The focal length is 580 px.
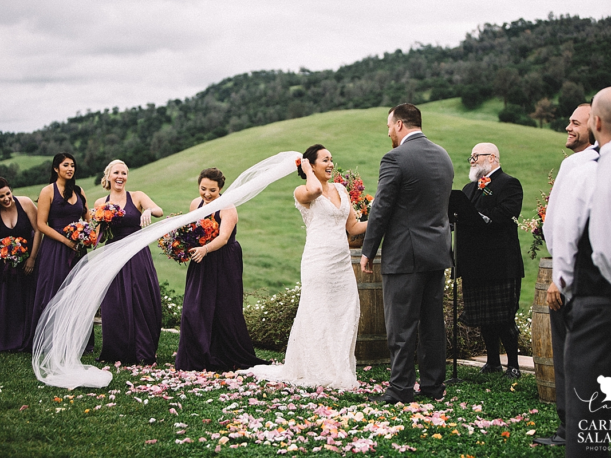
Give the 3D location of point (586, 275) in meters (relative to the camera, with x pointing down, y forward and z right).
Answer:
(0.26, 3.21, 1.57)

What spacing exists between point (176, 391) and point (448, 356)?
145 inches

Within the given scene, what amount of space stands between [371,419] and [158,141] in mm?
42337

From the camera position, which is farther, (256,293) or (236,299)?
(256,293)

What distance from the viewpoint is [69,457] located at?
3.86 metres

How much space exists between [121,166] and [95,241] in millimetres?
1067

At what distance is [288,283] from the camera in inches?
745

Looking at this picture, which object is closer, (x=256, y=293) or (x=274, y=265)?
(x=256, y=293)

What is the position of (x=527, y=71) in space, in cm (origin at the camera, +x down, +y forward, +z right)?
(-1344, 4903, 1893)

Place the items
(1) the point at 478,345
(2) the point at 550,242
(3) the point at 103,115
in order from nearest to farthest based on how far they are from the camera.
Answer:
1. (2) the point at 550,242
2. (1) the point at 478,345
3. (3) the point at 103,115

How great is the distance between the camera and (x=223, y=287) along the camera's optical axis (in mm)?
7073

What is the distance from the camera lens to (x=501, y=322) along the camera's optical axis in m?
6.41

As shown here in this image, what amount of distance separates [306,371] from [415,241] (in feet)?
6.39

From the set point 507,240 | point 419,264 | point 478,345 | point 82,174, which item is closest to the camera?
point 419,264

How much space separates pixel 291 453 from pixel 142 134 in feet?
160

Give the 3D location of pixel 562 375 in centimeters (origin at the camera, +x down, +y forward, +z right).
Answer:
(107, 420, 187)

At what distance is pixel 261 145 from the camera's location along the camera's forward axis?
112 feet

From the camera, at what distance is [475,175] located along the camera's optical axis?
22.2 feet

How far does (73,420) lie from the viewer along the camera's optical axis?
4.65 metres

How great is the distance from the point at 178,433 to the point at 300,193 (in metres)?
2.85

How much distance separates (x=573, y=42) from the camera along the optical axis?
52177 mm

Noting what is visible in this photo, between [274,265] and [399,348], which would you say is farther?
[274,265]

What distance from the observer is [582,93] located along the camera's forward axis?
1505 inches
